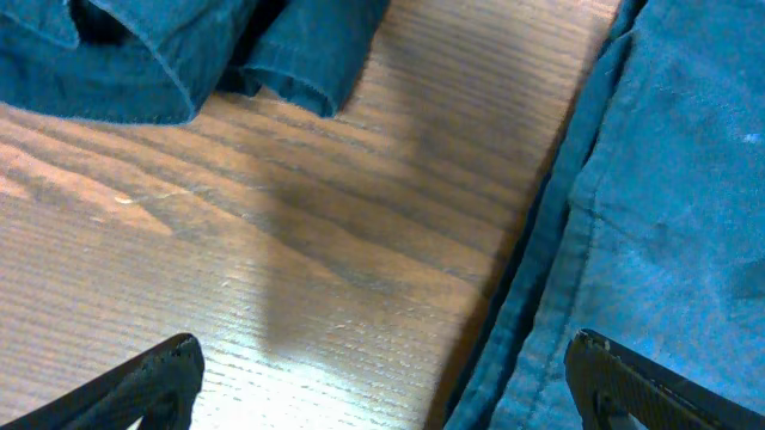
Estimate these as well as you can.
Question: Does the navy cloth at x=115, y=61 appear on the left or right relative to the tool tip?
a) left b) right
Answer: a) left

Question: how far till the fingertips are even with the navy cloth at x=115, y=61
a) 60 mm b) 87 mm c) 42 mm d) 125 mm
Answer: b) 87 mm

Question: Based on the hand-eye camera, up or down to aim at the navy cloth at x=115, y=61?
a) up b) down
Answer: a) up

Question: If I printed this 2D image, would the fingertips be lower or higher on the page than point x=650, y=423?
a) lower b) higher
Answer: b) higher

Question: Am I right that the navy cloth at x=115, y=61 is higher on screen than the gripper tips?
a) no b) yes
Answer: b) yes

